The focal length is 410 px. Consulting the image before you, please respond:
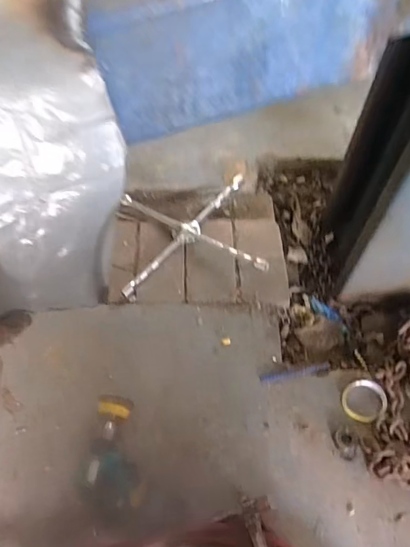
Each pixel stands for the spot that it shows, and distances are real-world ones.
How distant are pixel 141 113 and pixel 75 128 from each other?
0.05 m

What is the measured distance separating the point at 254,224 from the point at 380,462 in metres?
0.59

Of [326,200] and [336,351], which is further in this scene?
[326,200]

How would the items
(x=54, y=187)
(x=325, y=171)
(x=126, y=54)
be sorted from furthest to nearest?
(x=325, y=171)
(x=54, y=187)
(x=126, y=54)

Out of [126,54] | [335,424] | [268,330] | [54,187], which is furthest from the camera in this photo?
[268,330]

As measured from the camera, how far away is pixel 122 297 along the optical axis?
0.91 m

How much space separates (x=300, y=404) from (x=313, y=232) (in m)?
0.46

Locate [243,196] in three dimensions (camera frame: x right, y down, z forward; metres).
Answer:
(0.097, -0.188, 1.111)

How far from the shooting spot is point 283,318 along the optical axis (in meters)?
0.94

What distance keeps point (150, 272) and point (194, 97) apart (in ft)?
2.05

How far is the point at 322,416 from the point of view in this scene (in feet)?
2.54

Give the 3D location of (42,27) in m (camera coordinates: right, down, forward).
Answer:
(-0.089, -0.131, 0.244)

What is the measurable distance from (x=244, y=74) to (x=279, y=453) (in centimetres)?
64.1

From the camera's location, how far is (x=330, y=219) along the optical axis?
108.6cm

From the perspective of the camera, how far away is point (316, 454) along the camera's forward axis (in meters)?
0.74

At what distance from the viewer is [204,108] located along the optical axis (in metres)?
0.36

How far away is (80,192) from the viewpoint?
1.120 ft

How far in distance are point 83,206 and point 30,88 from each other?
0.09 metres

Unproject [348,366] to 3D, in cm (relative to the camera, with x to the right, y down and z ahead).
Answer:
(31.1, 20.7, 88.3)

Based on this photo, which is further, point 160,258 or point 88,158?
point 160,258

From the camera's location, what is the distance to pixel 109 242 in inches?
13.86

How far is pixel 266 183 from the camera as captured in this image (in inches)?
46.33

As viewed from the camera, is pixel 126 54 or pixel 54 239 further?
pixel 54 239
